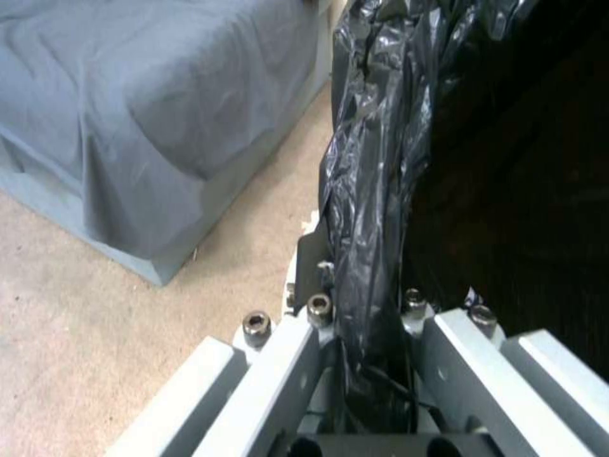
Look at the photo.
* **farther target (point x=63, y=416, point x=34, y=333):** point x=34, y=333
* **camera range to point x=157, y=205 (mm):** 455
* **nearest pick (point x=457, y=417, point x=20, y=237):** point x=457, y=417
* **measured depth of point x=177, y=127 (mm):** 471
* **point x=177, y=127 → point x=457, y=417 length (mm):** 481
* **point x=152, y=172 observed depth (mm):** 435
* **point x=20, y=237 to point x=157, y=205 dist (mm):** 533
